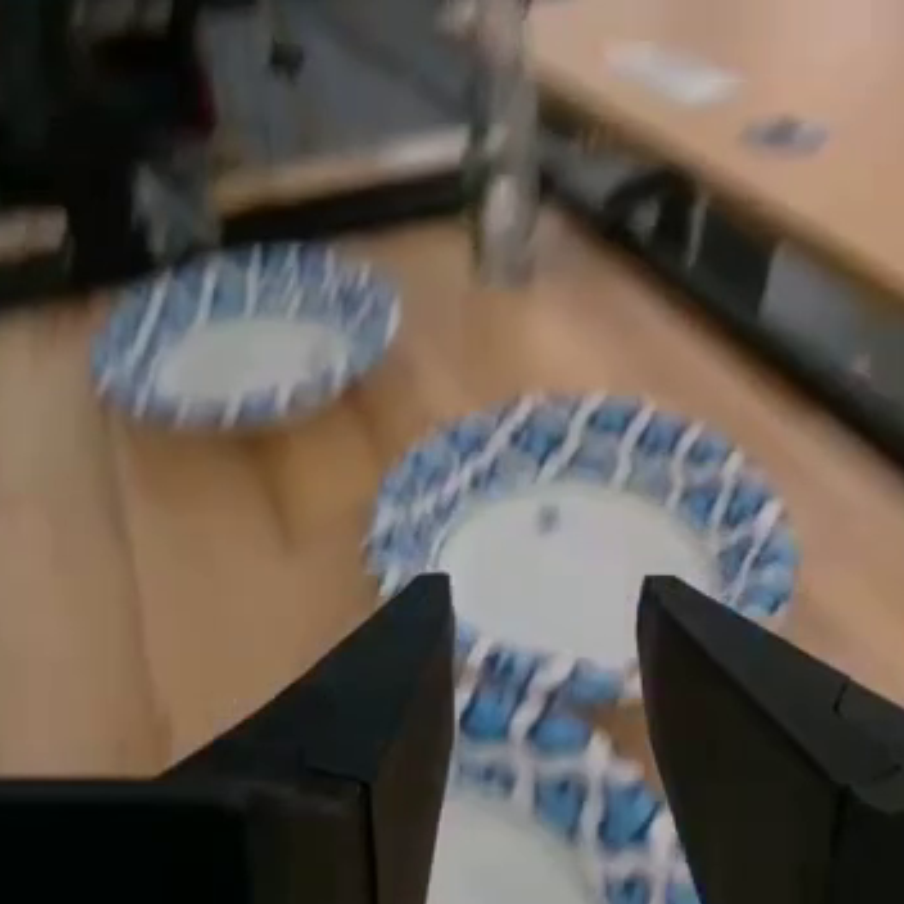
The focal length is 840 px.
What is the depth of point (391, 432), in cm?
48.1
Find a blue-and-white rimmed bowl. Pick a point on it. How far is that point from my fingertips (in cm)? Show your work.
Where the fingertips would meet: pixel (546, 608), depth ~ 10.9 cm
Blue-and-white rimmed bowl: pixel (234, 345), depth ~ 53.5 cm
Forward = object depth - fingertip depth = 53.5 - 10.9 = 42.6 cm
Right of the fingertips ~ -15.8 cm
Down from the fingertips ~ -9.6 cm
Straight-line distance = sqrt(forward**2 + right**2 + down**2) = sqrt(42.6**2 + (-15.8)**2 + (-9.6)**2) = 46.4 cm
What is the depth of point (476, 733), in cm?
29.2
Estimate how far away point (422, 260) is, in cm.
63.9
